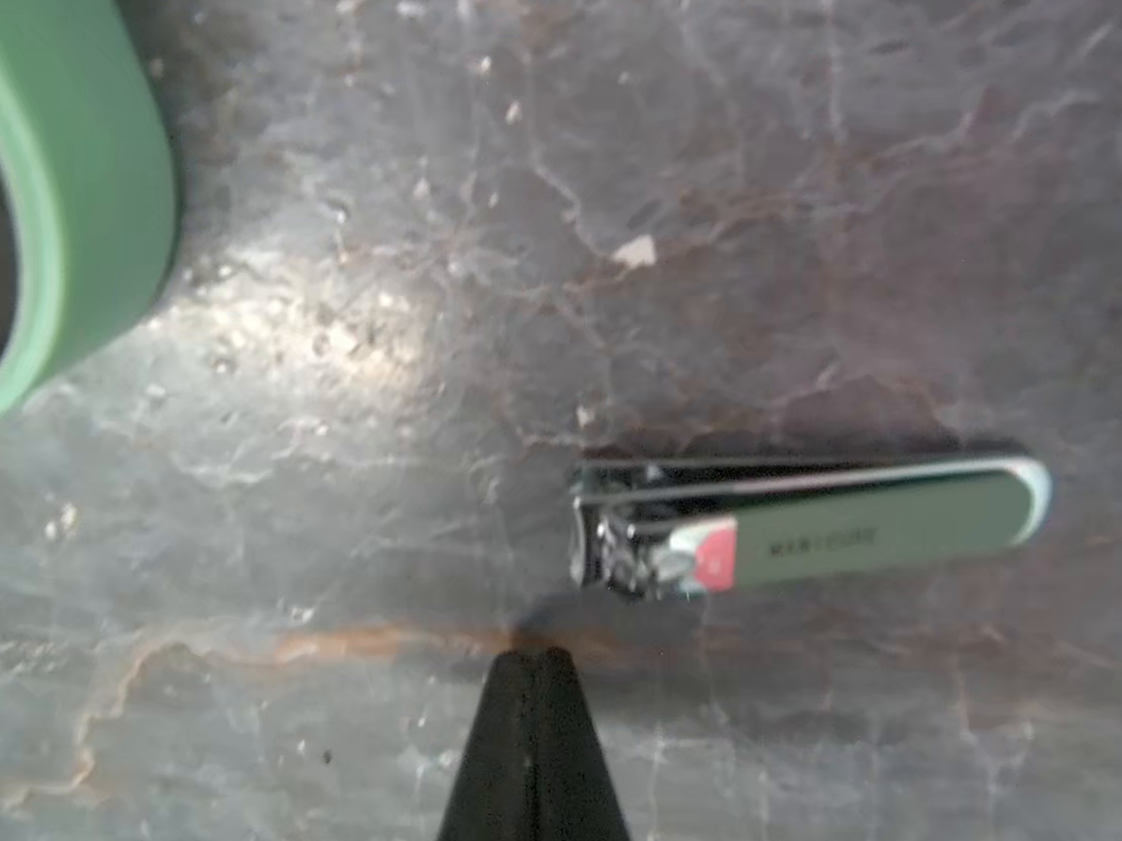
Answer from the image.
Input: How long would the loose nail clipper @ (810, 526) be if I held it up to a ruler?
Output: Probably 5.9 centimetres.
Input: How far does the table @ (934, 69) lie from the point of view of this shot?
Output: 6.8 centimetres.
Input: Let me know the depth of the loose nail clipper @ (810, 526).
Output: Close to 7.7 centimetres.
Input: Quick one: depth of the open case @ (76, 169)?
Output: Maybe 6.6 centimetres.
